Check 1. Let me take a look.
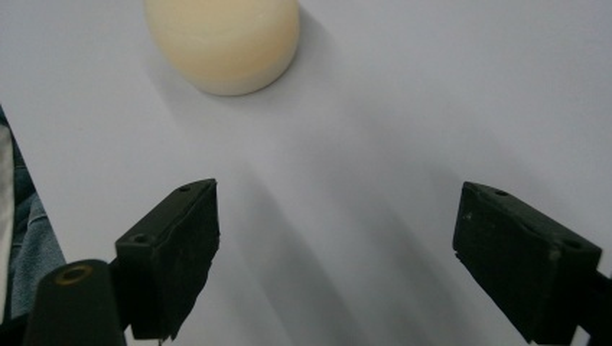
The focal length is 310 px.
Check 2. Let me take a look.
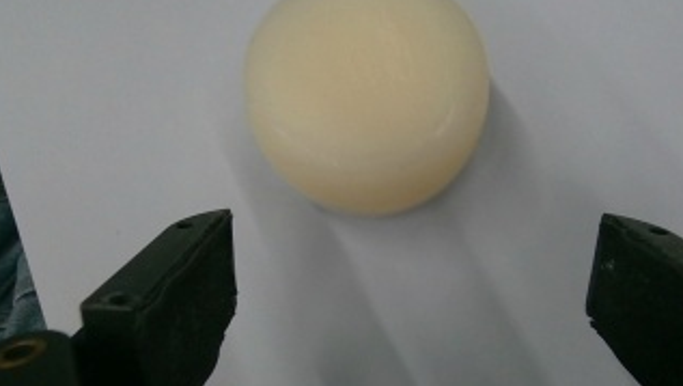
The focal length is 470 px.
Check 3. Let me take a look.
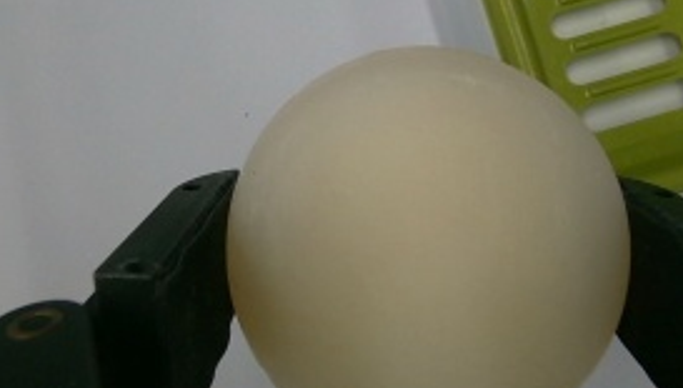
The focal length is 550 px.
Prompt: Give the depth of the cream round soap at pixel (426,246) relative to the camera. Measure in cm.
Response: ~7.4 cm.

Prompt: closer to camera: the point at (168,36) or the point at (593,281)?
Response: The point at (593,281).

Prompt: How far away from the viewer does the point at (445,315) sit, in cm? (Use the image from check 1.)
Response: ~11.8 cm.

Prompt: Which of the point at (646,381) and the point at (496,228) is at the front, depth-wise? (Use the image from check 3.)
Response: The point at (496,228).

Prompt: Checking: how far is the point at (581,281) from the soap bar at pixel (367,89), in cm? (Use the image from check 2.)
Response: ~7.9 cm.

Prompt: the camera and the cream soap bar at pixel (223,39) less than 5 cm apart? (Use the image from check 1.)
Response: No.

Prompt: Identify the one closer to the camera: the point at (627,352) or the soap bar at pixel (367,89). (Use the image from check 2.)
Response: The point at (627,352).

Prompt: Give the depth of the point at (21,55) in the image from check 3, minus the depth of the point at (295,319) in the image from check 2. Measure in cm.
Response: 7.9 cm.

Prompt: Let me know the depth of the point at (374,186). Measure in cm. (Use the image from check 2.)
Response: ~11.4 cm.

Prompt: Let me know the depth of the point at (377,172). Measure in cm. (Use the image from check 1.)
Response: ~13.2 cm.

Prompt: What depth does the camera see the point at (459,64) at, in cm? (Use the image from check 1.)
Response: ~14.9 cm.

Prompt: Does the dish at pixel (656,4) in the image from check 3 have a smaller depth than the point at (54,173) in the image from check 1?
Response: No.

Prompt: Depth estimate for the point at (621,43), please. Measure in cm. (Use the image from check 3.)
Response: ~18.8 cm.

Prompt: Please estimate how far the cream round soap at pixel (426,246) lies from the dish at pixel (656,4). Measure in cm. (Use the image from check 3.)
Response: ~17.1 cm.

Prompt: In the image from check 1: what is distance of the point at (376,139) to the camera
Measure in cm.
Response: ~13.7 cm.

